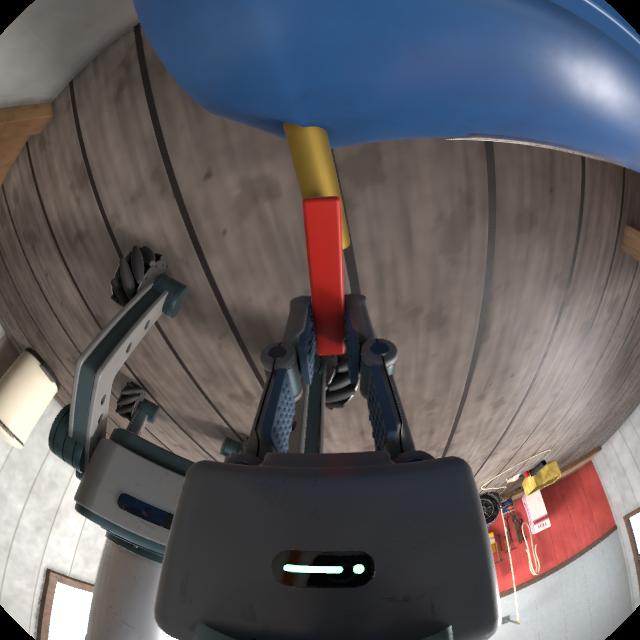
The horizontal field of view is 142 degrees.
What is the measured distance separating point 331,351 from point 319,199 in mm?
81

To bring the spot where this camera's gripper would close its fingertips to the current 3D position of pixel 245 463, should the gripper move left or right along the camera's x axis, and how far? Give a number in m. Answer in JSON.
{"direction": "left", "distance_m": 0.026}

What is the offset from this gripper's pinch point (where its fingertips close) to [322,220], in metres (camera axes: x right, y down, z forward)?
(-0.004, -0.046, -0.034)

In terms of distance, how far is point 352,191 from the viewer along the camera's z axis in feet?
1.089

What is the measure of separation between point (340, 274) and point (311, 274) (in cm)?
1.3

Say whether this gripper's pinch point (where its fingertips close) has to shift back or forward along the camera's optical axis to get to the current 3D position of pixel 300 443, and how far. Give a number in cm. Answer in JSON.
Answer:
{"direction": "forward", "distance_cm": 16.9}

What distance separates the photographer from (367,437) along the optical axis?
69.7 centimetres

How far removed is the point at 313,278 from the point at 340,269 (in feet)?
0.043

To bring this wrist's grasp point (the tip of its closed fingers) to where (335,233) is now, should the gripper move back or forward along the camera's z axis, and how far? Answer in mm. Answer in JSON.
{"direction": "back", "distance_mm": 31}

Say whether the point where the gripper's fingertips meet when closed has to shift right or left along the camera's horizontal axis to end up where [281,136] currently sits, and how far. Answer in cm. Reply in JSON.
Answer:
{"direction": "left", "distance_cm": 2.7}

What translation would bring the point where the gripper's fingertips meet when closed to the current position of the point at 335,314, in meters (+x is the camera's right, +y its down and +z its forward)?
(0.003, -0.007, -0.008)

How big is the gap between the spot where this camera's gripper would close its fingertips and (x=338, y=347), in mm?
13

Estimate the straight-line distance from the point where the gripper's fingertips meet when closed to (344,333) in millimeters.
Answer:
9

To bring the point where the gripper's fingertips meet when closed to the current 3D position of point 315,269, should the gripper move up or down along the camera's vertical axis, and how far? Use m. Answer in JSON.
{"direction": "up", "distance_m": 0.027}

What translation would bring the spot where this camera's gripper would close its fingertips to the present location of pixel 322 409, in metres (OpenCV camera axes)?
(-0.001, 0.129, 0.233)

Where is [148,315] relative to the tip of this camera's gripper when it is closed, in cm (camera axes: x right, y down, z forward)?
(-24.2, -1.1, 16.7)

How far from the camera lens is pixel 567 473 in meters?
1.360

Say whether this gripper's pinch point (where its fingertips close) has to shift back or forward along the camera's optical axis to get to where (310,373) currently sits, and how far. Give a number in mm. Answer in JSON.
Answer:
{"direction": "back", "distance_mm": 18}

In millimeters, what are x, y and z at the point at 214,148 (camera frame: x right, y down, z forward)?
(-152, -247, 293)

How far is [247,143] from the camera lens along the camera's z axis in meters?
0.292
